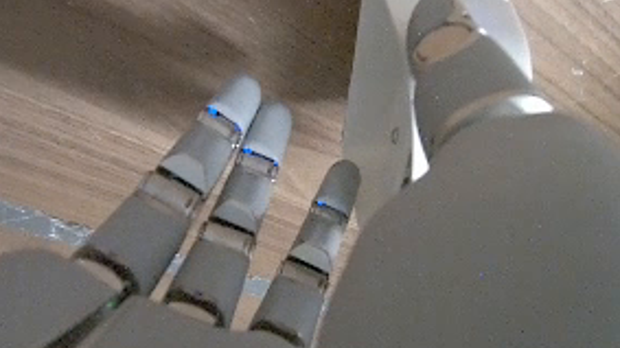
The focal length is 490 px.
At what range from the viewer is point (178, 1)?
0.20 meters

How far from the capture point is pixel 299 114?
0.24m

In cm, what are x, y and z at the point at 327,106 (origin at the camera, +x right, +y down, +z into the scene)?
(0.8, -3.0, 24.3)

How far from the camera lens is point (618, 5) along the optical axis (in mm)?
233

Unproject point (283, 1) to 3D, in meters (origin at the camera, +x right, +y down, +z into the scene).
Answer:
(-0.011, -0.065, 0.209)

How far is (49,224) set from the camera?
26.1 cm

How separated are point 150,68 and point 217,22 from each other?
0.04m

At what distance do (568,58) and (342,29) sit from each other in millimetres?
116

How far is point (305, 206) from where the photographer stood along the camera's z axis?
0.28m

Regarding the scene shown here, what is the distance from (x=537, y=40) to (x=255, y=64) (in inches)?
5.26

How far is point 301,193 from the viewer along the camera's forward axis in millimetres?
277

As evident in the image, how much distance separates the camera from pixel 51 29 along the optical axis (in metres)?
0.20

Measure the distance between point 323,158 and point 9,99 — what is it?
0.485ft

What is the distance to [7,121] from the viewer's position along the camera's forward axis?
0.726 feet

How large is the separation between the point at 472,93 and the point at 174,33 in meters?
0.15

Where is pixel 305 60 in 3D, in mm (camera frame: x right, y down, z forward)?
(-2, -47, 226)

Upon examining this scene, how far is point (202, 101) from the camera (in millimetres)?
230

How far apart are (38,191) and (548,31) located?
0.853 ft
